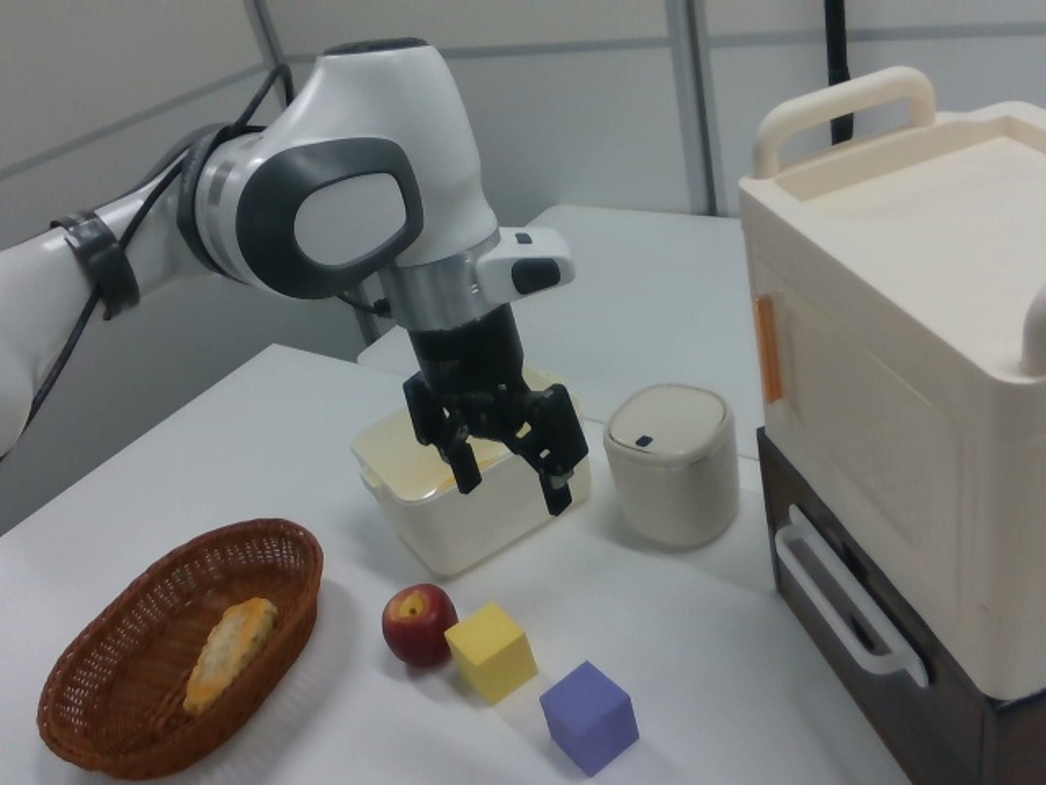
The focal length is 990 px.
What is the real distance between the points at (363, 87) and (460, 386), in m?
0.208
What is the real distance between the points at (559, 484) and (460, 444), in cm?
10.2
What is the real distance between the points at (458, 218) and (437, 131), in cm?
5.6
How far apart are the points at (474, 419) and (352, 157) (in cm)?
23.1
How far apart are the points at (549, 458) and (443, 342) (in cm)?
11.7
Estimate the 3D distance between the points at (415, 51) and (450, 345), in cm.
18.9
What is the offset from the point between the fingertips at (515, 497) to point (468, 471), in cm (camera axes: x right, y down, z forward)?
-3.8, -1.9, 2.0
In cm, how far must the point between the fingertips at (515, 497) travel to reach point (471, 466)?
4.8
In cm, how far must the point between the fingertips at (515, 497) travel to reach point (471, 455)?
5.2
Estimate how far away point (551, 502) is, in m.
0.726
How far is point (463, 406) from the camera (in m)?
0.725
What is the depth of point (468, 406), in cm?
72.6
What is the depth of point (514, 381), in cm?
69.4
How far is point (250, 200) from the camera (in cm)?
55.4
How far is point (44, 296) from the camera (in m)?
0.583
